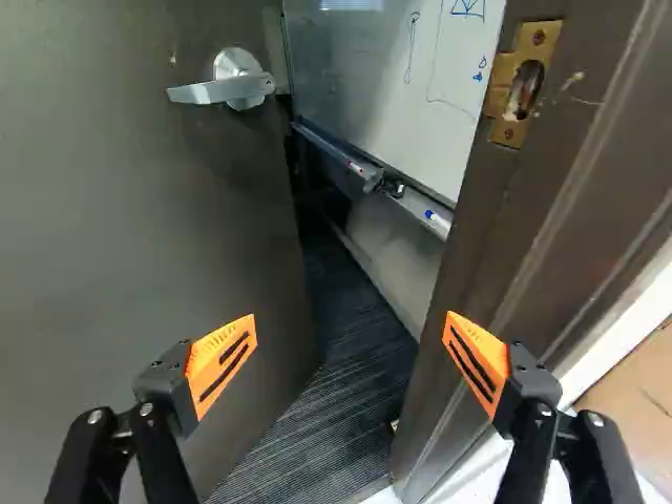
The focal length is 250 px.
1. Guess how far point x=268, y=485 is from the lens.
30.7 inches
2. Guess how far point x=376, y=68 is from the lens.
31.4 inches
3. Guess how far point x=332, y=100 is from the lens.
46.5 inches
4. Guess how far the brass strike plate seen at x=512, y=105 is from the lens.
6.6 inches
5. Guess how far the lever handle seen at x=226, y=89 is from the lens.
13.3 inches
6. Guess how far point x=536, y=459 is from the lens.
3.3 inches
